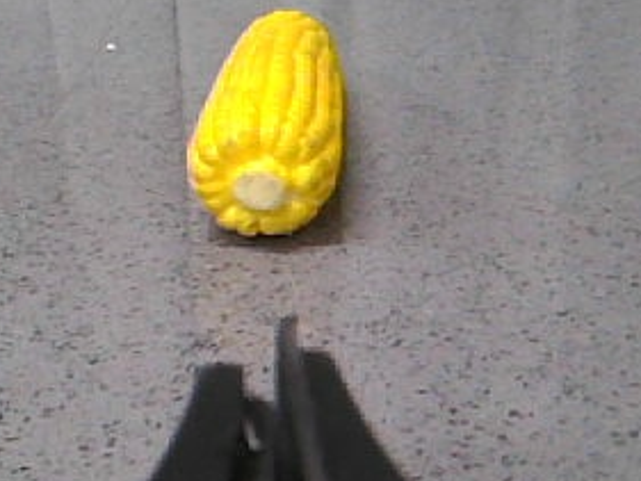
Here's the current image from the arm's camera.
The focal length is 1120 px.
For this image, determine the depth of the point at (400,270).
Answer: That's 36.0 cm.
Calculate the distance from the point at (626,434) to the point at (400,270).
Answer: roughly 9.6 cm
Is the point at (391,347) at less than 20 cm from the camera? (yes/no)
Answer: no
